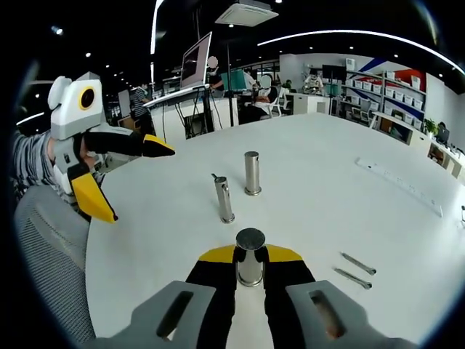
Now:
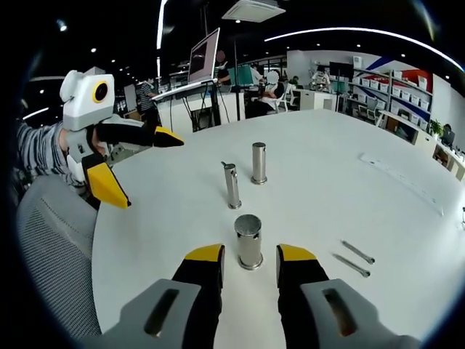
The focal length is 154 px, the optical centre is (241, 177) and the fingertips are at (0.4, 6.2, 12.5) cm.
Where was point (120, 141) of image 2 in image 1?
[108, 150]
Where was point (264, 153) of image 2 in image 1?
[257, 163]
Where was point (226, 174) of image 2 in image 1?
[217, 188]
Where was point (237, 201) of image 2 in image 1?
[230, 214]
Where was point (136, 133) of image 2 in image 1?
[125, 142]
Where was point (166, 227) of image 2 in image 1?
[157, 242]
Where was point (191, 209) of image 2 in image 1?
[183, 223]
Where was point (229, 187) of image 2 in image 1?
[221, 201]
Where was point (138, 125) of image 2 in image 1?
[126, 133]
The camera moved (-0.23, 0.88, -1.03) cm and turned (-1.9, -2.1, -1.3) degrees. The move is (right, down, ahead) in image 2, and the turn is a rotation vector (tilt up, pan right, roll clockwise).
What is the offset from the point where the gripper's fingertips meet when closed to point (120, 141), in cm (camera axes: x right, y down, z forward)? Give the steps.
Match in image 1: (108, 150)
Lens distortion: too large to triangulate
Depth: about 16.6 cm
Right of the camera: about -17.5 cm
Down from the camera: about -5.3 cm
Offset = (right, down, depth) - fingertips = (-17.5, -5.3, 16.6) - (0.4, 6.2, 12.5) = (-17.9, -11.5, 4.1) cm
Between the fingers? no
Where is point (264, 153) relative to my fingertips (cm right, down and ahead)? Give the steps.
Match in image 1: (257, 163)
Lens distortion: small
With the camera's turn undone = (257, 163) rotated by (1.9, 2.1, 1.3) degrees = (263, 158)
Parallax in y = 158 - 153 = 5 px, too small to triangulate
Depth: about 22.2 cm
Right of the camera = (x - centre x) * depth / focal length = (264 - 241) * 22.2 / 154 = 3.3 cm
Down from the camera = (y - centre y) * depth / focal length = (153 - 177) * 22.2 / 154 = -3.5 cm
Offset = (right, down, depth) - fingertips = (3.3, -3.5, 22.2) - (0.4, 6.2, 12.5) = (2.9, -9.7, 9.7) cm
Between the fingers? no
